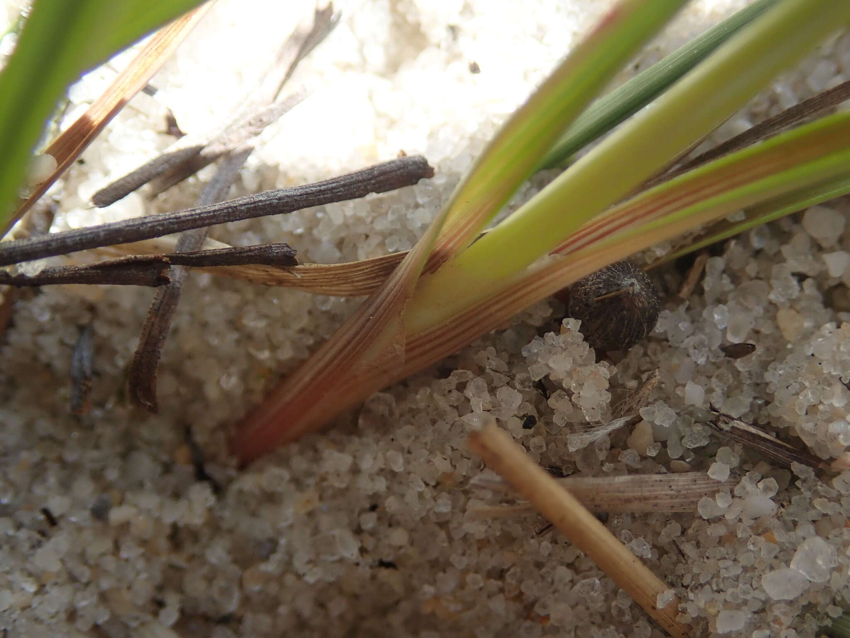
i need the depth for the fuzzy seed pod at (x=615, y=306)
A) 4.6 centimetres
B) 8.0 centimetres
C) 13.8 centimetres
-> A) 4.6 centimetres
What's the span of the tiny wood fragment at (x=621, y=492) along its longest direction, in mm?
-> 14 millimetres
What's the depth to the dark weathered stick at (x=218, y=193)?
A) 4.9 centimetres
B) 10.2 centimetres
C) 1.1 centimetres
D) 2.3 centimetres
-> A) 4.9 centimetres
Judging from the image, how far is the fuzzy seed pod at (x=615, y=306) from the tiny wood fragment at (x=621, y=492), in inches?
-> 0.4 inches
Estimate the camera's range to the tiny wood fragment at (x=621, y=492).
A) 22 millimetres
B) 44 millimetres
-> B) 44 millimetres
